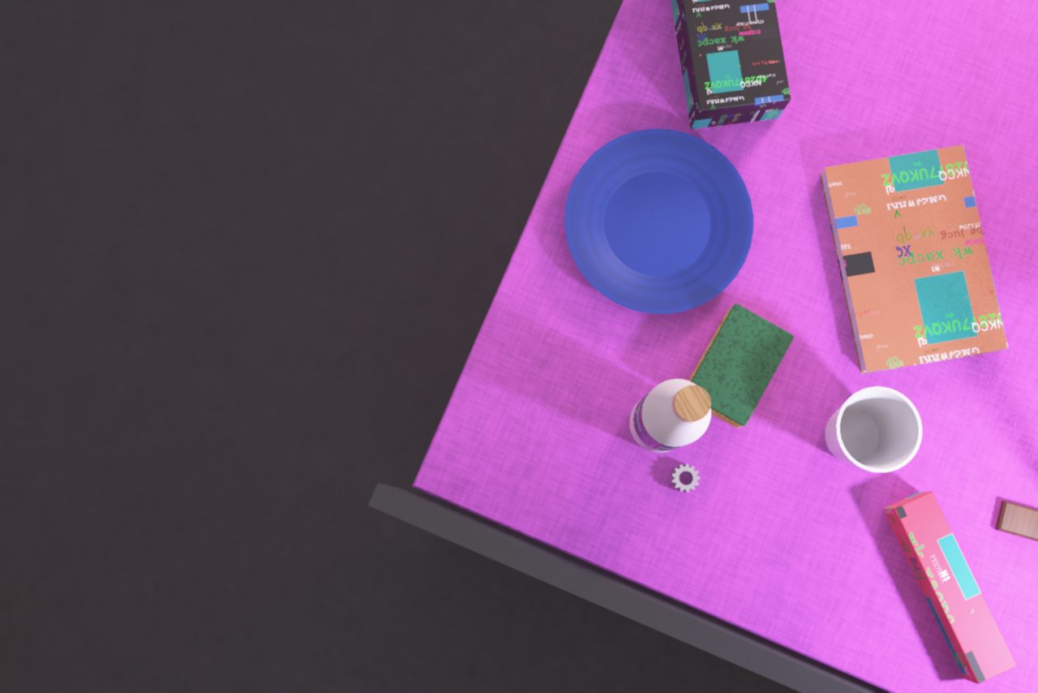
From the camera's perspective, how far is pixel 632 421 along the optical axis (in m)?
1.24

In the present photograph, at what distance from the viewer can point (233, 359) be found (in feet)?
7.24

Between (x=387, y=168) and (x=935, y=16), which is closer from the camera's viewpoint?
(x=935, y=16)

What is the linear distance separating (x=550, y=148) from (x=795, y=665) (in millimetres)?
1392

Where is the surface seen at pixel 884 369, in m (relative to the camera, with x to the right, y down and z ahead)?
(0.371, 0.023, 1.283)

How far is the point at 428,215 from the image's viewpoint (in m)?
2.24

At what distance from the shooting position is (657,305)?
1273 millimetres

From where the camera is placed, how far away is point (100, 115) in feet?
7.42

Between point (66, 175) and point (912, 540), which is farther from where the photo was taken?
point (66, 175)

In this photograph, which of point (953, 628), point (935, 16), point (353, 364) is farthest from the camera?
point (353, 364)

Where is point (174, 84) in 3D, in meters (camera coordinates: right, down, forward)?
(-0.619, -0.470, 2.271)

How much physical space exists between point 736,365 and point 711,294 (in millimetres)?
80

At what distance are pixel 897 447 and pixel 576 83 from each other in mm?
1231

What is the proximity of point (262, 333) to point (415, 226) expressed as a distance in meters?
0.33

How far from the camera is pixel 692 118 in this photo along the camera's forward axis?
1.29m

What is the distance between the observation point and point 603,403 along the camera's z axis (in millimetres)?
1276

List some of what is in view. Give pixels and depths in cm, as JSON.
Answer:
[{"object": "plate", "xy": [658, 221], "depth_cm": 129.8}, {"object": "cup", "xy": [875, 430], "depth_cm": 127.2}]

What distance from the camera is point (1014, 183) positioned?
1.31 meters
